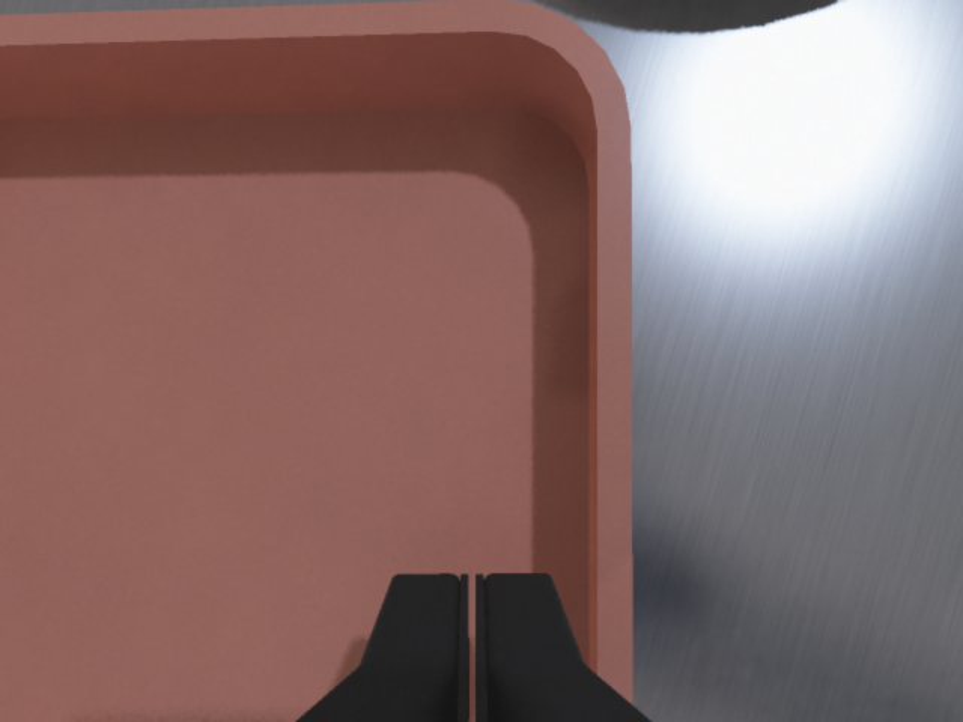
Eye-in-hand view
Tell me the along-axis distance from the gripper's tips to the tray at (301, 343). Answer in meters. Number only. 0.059
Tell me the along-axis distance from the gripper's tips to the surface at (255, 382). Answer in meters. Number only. 0.057
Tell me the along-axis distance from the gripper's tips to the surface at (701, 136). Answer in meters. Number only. 0.066
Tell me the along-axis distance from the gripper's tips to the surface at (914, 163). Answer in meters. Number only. 0.061
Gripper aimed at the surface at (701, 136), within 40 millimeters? No
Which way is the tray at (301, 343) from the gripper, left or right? left
